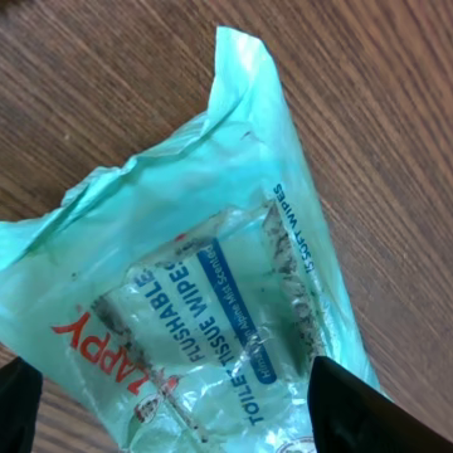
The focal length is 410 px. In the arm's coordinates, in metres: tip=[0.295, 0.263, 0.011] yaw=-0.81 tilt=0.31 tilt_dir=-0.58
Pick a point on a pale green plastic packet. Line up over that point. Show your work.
Pale green plastic packet: at (162, 291)
Spot straight below the gripper: (173, 375)
Error right in the image: about -0.002 m
Error up in the image: about 0.024 m
Image right, in the arm's axes = (cos(yaw), sin(yaw)) = (cos(-0.81), sin(-0.81)) = (0.689, -0.724)
Image up, in the arm's axes = (-sin(yaw), cos(yaw)) = (0.724, 0.689)
Move = error right * image right + error up * image up = -0.002 * (0.689, -0.724) + 0.024 * (0.724, 0.689) = (0.016, 0.018) m
Target = tip + move = (0.295, 0.263) + (0.016, 0.018) = (0.311, 0.281) m
Distance to move = sqrt(0.016^2 + 0.018^2) = 0.024 m
Lined up to begin with (within 0.02 m)? 0.024 >= 0.02, so no
